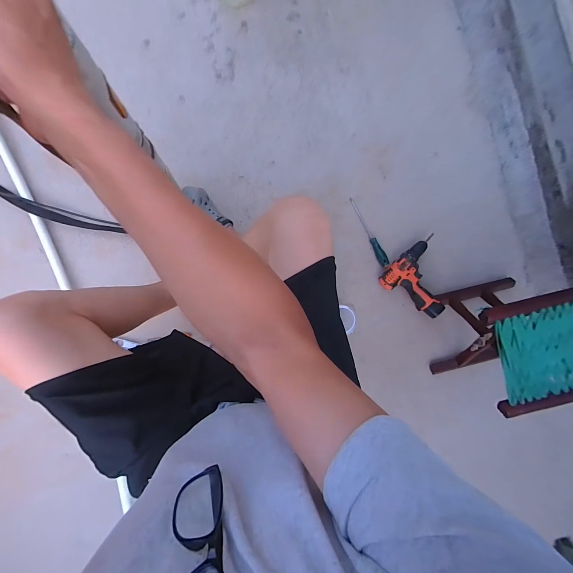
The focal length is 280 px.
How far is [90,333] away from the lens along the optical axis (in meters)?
0.45

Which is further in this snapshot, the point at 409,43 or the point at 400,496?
the point at 409,43

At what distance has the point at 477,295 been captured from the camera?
94.1cm

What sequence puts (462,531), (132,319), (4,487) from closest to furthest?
(462,531) → (132,319) → (4,487)

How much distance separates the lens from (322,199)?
0.86 m

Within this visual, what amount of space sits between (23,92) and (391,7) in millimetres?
1156

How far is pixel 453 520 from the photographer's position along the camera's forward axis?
0.14 m

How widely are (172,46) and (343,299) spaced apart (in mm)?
934

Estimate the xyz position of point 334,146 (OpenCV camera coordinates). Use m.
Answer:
(0.147, -0.433, 0.868)

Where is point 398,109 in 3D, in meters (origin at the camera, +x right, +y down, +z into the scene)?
(0.359, -0.571, 0.906)

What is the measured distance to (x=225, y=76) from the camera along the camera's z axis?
0.87 metres

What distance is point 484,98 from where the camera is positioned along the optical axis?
852mm

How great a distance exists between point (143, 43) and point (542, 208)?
1.33m

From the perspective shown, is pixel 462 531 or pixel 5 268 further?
pixel 5 268

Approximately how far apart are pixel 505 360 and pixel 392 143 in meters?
0.71

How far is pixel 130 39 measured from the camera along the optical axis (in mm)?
839

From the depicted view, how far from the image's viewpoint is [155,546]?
184 millimetres

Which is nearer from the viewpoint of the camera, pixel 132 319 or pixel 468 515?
pixel 468 515

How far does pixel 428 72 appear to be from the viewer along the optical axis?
0.89 meters

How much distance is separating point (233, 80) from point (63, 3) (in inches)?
20.49

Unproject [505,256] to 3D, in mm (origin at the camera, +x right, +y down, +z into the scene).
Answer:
(731, -99, 940)

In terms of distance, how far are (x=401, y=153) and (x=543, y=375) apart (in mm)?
740

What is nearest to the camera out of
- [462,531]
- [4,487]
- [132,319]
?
[462,531]
